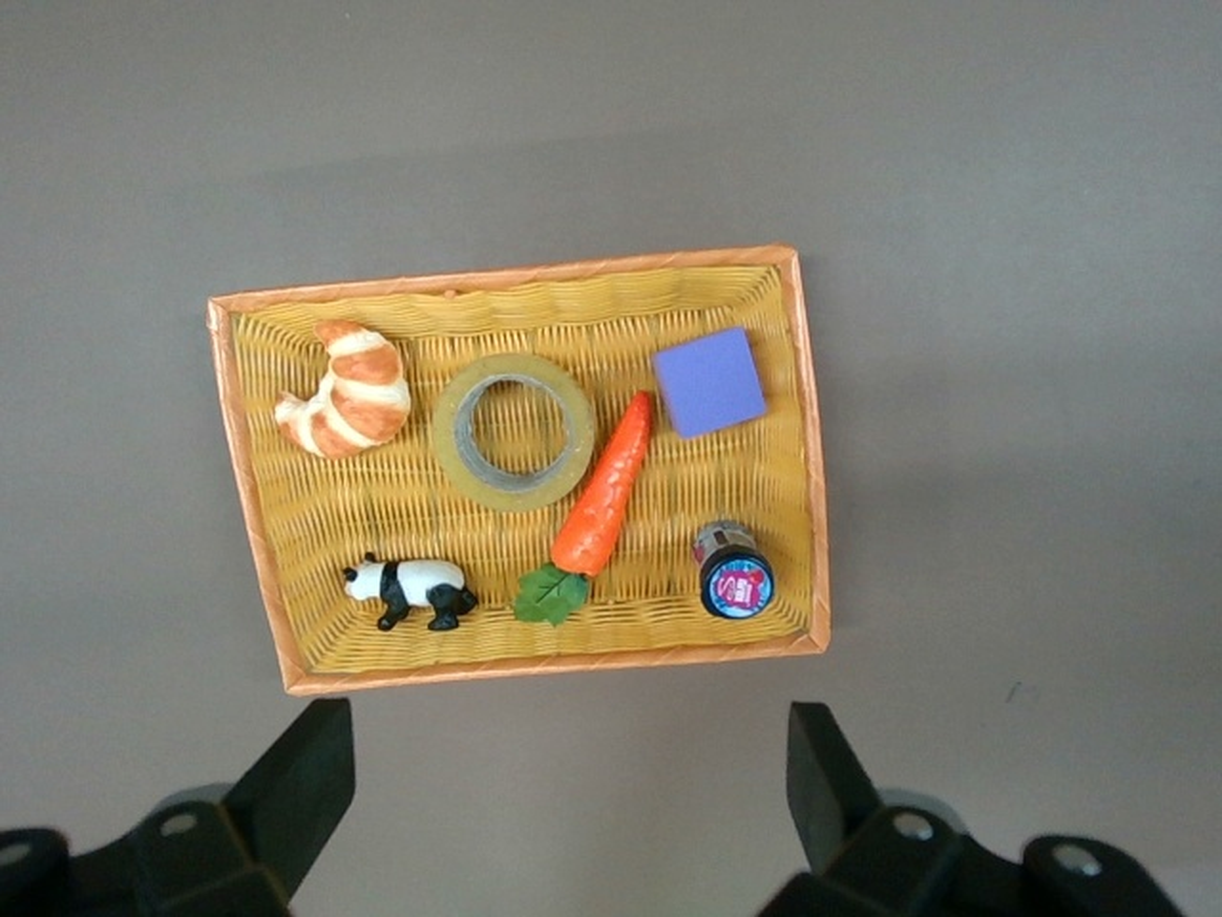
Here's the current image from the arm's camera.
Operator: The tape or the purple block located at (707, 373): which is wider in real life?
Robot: The tape.
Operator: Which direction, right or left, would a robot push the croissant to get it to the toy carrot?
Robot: Right.
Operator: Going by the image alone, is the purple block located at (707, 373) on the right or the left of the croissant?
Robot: Right.
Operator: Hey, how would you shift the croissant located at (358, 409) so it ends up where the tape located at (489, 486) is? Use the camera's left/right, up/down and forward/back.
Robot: Right by 8.9 centimetres, down by 5.3 centimetres, forward by 1.0 centimetres.
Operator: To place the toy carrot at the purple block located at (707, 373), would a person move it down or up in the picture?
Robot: Up.
